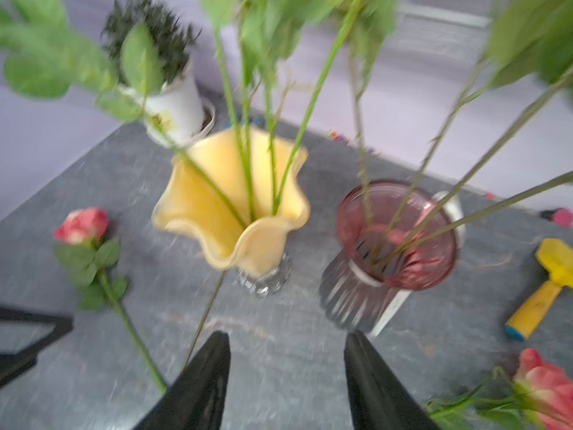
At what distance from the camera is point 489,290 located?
38.7 centimetres

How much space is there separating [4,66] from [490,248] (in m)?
0.641

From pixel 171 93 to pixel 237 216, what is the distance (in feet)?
1.110

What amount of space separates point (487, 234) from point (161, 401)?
539 millimetres

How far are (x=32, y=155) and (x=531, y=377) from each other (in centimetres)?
94.5

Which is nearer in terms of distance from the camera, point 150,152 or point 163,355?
point 163,355

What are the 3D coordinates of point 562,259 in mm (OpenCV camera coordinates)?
(434, 65, 384)

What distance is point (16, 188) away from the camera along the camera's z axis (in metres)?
0.529

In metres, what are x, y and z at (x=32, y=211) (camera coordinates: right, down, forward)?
(-0.530, -0.008, 0.500)

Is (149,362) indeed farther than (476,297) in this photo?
No

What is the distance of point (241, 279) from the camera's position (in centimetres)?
40.8

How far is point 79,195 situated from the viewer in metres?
0.515

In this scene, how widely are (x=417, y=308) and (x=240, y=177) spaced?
1.069 ft

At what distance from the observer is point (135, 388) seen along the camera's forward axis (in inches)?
13.38

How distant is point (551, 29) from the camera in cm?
13.1

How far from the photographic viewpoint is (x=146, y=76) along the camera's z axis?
8.06 inches

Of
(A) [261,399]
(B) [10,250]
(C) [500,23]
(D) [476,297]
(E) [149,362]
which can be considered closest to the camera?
(C) [500,23]

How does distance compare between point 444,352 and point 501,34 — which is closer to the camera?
point 501,34

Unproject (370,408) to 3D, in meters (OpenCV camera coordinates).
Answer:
(0.025, 0.053, 0.073)

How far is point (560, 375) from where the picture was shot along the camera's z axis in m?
0.286

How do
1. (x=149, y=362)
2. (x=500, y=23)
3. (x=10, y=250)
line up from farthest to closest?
(x=10, y=250), (x=149, y=362), (x=500, y=23)

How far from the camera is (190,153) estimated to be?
248 millimetres

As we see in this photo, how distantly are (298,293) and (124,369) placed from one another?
0.272m
